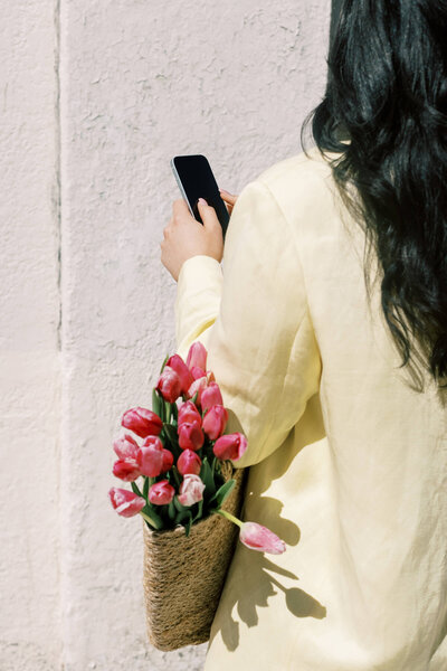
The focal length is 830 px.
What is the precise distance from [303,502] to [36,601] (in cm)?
143

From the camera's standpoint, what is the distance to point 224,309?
3.47 ft

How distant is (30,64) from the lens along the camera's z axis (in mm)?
2129

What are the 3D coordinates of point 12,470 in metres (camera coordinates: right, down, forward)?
(-0.58, 0.37, 2.26)

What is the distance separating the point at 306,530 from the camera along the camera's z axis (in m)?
1.15

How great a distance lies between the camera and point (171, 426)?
117 cm

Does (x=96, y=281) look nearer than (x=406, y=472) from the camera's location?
No

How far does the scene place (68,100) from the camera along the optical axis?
210 cm

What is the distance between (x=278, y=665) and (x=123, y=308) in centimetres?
123

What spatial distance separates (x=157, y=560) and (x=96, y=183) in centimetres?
124

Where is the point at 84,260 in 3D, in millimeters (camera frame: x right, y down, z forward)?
(-364, -197, 2160)

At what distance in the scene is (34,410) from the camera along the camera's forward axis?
2.24 metres

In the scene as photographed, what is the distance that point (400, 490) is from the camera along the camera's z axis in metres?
1.02

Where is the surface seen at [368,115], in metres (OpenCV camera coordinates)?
(0.16, -0.25, 0.92)

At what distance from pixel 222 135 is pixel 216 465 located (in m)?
1.25

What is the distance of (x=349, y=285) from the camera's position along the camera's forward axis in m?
0.98

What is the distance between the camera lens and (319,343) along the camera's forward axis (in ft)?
3.29

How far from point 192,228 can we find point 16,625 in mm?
1486

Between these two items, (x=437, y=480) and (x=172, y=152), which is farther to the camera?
(x=172, y=152)

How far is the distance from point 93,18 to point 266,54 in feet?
1.49

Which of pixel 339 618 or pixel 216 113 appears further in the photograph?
pixel 216 113
